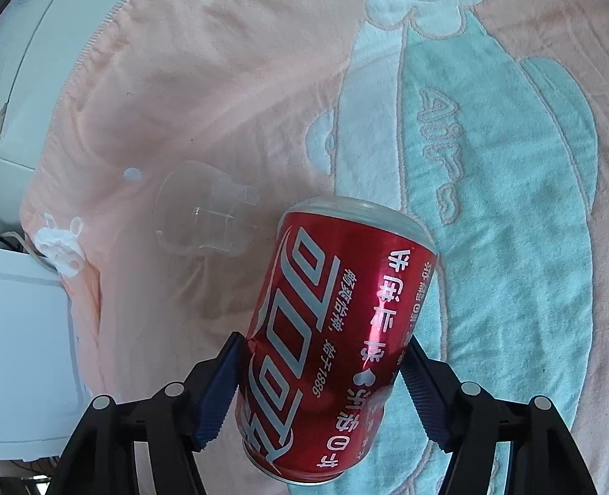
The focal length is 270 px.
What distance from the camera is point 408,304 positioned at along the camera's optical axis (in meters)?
0.083

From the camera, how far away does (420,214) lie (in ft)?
0.429

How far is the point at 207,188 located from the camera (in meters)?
0.150

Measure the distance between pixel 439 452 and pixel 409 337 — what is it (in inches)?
3.19

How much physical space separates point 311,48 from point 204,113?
3.90 inches

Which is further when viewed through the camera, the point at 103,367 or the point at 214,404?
the point at 103,367

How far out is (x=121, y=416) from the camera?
6.0cm

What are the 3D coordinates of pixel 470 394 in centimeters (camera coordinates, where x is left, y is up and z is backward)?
(-5.2, -4.5, -6.4)

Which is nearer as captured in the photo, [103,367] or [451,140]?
[451,140]

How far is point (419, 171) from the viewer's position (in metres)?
0.135

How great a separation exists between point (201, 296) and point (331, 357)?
0.465ft

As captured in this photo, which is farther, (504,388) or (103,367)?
(103,367)

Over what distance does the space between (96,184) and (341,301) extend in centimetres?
29.5

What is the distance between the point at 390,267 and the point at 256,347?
54mm

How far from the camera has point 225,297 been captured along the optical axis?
179 millimetres

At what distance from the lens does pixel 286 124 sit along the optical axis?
185 mm

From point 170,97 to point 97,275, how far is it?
26.6 centimetres

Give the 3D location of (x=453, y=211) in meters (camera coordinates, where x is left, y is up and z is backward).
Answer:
(-0.075, 0.020, -0.123)

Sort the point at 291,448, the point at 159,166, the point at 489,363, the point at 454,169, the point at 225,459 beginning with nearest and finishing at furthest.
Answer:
the point at 291,448 → the point at 489,363 → the point at 454,169 → the point at 225,459 → the point at 159,166

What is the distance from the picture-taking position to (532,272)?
0.316 ft

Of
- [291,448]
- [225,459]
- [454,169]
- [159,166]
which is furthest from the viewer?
[159,166]

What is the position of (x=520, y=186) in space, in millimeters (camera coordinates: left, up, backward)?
(-112, 35, -106)

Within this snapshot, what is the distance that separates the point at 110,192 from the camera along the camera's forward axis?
24.9cm
